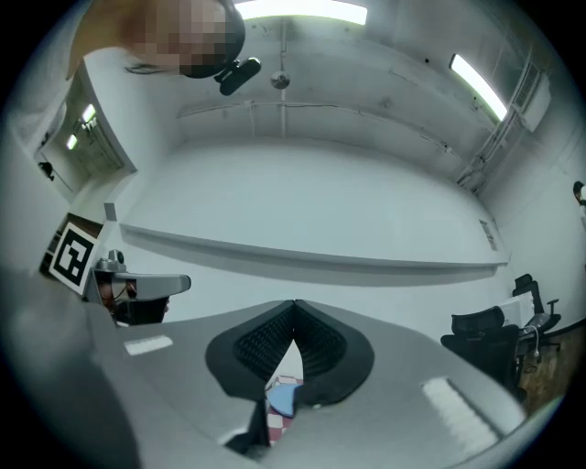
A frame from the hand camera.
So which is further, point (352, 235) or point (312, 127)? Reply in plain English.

The farther one is point (312, 127).

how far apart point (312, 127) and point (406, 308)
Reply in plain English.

Approximately 83.8 inches.

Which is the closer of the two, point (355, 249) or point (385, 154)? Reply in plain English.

Point (355, 249) is nearer the lens.

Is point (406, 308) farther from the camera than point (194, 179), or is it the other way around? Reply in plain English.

Looks like point (194, 179).

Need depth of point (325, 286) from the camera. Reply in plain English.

Estimated at 34.1 inches.

